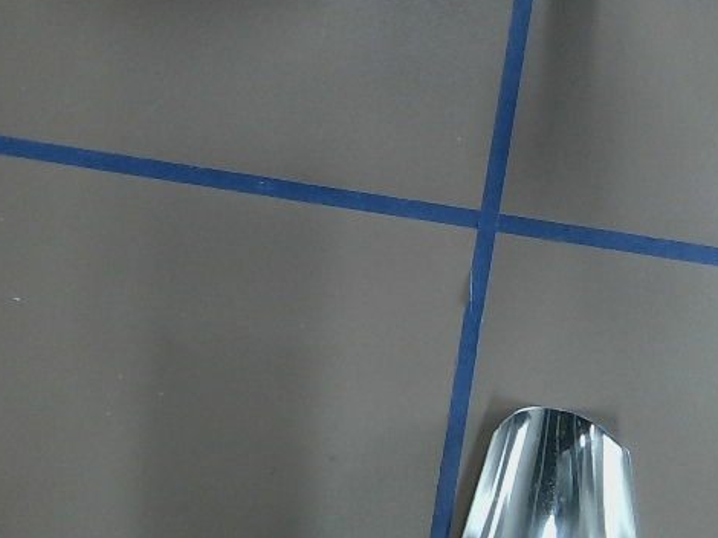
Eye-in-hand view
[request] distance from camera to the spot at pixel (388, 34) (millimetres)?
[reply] 386 millimetres.
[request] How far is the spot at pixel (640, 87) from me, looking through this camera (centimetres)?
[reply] 38.1 centimetres.
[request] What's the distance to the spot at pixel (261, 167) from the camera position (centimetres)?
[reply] 38.6 centimetres.
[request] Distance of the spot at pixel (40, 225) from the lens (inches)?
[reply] 15.3 inches.
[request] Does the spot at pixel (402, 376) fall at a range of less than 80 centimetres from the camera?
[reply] Yes.
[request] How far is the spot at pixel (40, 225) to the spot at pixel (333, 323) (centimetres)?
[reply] 16.5 centimetres.
